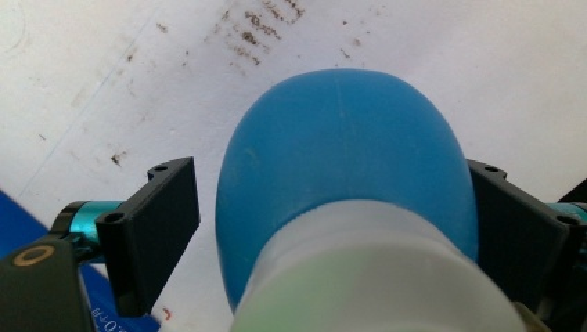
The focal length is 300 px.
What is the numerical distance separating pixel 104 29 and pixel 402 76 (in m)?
0.21

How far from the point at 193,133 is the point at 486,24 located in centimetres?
21.2

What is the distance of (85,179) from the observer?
233 mm

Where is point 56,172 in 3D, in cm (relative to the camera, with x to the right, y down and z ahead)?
(-18.5, 0.5, 23.2)

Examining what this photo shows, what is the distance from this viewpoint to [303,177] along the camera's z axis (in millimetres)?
73

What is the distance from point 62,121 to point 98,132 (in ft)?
0.09

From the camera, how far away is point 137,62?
212mm

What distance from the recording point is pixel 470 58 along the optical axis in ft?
0.65

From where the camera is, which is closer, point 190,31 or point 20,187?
point 190,31

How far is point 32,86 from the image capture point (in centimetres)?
21.9

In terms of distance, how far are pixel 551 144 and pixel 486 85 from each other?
6.3 centimetres

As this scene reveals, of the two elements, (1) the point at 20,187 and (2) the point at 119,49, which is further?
(1) the point at 20,187

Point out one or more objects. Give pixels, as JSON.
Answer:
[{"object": "bottle", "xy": [346, 172]}]

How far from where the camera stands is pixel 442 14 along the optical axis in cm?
19.3

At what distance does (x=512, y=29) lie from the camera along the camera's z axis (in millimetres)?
192

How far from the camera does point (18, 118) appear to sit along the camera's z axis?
0.23 m

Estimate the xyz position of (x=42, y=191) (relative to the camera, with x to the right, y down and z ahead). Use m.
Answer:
(-0.199, 0.020, 0.236)

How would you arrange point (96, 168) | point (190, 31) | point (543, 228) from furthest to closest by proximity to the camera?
point (96, 168)
point (190, 31)
point (543, 228)
